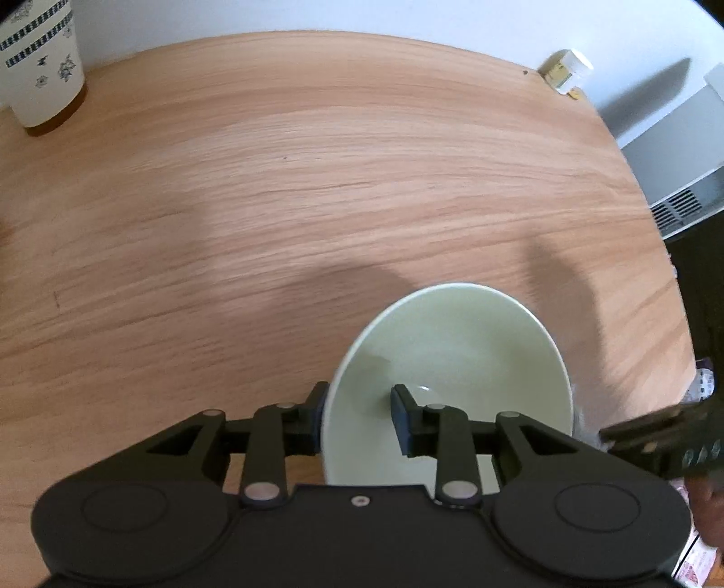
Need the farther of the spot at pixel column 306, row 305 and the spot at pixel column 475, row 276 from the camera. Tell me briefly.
Probably the spot at pixel column 475, row 276.
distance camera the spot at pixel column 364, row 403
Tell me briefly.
Estimated at 13.5 cm.
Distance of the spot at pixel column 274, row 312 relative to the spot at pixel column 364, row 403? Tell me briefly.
Looks like 6.3 cm.
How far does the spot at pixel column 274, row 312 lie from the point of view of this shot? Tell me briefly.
Maybe 16.1 cm.
